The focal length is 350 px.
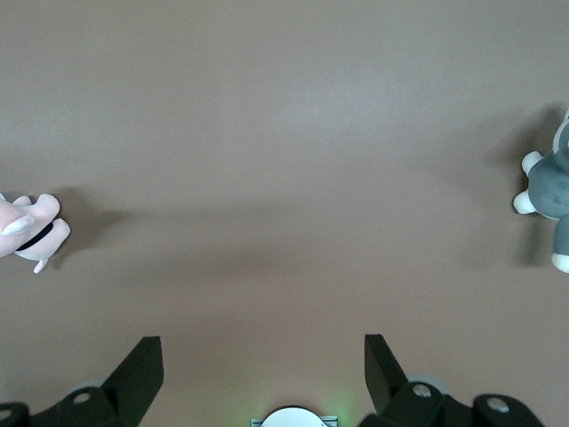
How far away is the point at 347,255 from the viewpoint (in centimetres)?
65.6

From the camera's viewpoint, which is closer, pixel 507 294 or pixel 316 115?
pixel 316 115

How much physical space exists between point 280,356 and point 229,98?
51.0cm

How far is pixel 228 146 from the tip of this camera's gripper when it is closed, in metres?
0.504

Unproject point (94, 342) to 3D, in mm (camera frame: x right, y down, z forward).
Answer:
(-396, 262, 703)

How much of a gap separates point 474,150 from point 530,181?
0.349 feet

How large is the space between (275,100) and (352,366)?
0.542m

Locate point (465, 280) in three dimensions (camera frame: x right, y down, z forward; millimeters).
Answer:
(344, 127, 659)

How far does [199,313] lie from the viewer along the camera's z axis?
0.686m

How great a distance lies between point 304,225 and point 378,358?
1.713 ft

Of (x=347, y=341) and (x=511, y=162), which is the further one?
(x=347, y=341)

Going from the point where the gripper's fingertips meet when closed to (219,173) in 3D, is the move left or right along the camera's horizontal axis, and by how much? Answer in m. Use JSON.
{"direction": "left", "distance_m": 0.113}

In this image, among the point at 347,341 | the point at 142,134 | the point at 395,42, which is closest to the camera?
the point at 395,42

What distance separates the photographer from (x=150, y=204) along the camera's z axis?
0.647 meters

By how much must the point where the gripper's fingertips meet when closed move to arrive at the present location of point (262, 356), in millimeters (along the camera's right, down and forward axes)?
(-38, 229, 536)

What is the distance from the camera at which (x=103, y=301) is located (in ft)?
2.250

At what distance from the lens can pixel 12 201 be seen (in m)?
0.649

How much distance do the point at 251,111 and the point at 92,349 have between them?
58.0 centimetres

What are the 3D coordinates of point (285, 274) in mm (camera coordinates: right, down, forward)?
(-2, 115, 666)

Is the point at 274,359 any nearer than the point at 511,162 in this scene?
No

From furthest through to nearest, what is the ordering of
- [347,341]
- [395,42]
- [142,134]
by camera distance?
[347,341] > [142,134] > [395,42]

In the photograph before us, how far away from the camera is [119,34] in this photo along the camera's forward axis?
0.593m

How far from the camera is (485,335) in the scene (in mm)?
679

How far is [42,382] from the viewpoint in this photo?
0.723m

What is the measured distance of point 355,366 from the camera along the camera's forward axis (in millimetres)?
698

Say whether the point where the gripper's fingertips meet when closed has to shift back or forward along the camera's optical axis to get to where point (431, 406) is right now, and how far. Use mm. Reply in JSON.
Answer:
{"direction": "back", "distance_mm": 67}

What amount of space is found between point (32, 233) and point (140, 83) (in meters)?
0.315
